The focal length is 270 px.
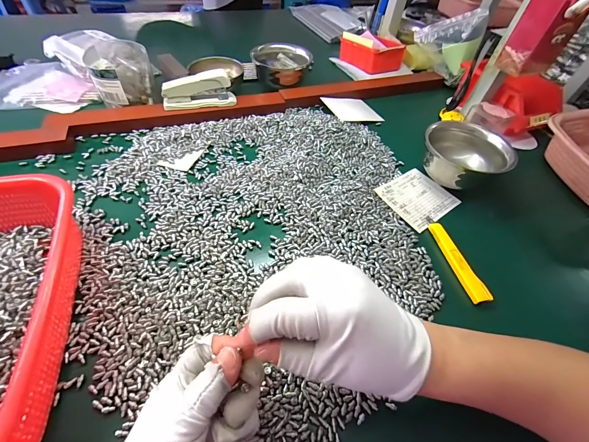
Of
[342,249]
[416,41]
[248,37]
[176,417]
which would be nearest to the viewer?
[176,417]

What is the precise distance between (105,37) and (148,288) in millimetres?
595

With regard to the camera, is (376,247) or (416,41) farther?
(416,41)

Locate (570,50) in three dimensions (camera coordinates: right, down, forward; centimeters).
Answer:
(60.6, -37.3, 60.2)

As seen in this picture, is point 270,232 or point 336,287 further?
point 270,232

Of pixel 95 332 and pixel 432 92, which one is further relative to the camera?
pixel 432 92

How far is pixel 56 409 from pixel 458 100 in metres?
0.72

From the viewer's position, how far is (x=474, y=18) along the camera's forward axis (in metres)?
0.56

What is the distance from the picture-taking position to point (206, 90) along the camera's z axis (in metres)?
0.48

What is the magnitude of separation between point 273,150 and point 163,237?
0.23 m

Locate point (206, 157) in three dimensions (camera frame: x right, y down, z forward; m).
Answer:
(-0.144, -0.104, 0.446)

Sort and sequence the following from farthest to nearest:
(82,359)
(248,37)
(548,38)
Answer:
(248,37) → (548,38) → (82,359)

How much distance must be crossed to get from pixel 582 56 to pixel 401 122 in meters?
0.37

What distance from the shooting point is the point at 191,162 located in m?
0.43

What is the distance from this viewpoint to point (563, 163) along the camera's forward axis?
1.471ft

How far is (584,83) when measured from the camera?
1.946 ft

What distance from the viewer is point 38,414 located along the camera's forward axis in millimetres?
207

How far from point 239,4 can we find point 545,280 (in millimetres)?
1338

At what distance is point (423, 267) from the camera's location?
339mm

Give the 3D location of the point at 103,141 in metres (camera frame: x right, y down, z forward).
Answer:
(-0.317, -0.132, 0.454)

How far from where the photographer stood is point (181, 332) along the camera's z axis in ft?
0.87

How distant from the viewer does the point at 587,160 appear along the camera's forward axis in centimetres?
40.0

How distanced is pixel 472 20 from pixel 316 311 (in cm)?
70.2
